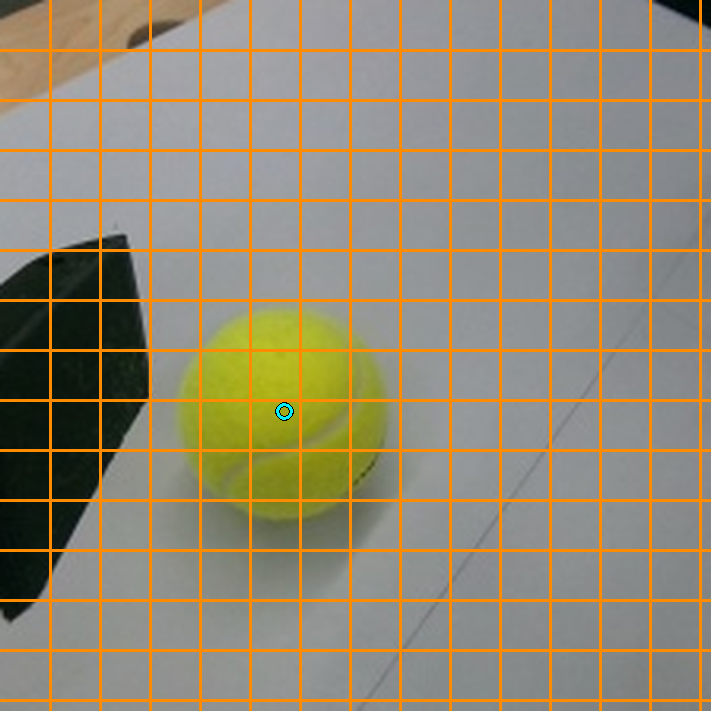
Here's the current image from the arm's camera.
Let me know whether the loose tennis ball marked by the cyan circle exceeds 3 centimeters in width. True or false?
true
